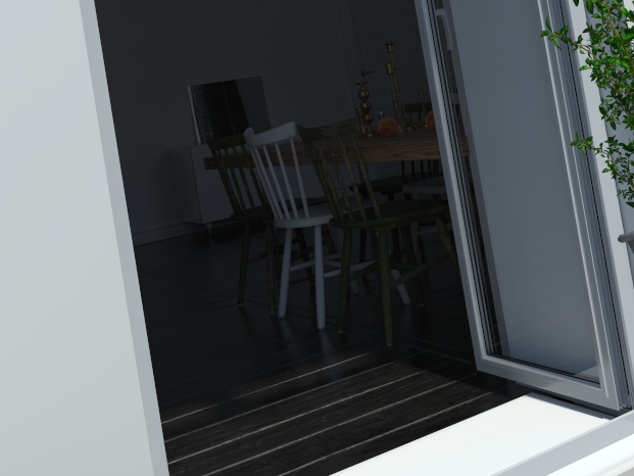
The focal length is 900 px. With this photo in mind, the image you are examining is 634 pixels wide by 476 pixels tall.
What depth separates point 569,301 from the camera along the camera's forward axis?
15555 millimetres

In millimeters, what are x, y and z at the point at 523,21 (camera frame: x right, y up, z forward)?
(3752, 3875, 15825)

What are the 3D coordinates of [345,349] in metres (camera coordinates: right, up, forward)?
(0.11, -0.40, 3.38)

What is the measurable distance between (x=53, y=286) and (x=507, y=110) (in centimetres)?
1481

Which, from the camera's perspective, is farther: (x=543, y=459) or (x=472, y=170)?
(x=472, y=170)

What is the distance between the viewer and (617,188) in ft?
6.95

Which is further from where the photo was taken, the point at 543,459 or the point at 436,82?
the point at 436,82

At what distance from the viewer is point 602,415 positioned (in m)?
2.30

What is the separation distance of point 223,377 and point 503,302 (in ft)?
39.4

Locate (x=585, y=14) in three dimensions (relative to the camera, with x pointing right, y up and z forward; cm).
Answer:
(64, 52, 205)

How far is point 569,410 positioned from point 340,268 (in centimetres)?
168

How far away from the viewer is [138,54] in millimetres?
7504

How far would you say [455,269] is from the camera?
3.49 m

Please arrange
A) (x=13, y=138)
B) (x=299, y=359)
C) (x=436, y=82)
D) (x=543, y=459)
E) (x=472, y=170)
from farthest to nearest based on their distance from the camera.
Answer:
(x=472, y=170) > (x=299, y=359) > (x=436, y=82) > (x=543, y=459) > (x=13, y=138)

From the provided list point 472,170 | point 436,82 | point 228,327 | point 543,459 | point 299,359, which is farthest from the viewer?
point 472,170

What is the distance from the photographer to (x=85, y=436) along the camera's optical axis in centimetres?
146

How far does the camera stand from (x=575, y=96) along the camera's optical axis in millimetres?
2132

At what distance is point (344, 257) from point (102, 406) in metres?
2.16

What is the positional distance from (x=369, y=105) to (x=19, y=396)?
274 centimetres

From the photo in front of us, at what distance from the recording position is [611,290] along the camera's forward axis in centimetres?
219

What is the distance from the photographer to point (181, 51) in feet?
25.2

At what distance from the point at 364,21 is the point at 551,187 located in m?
8.23
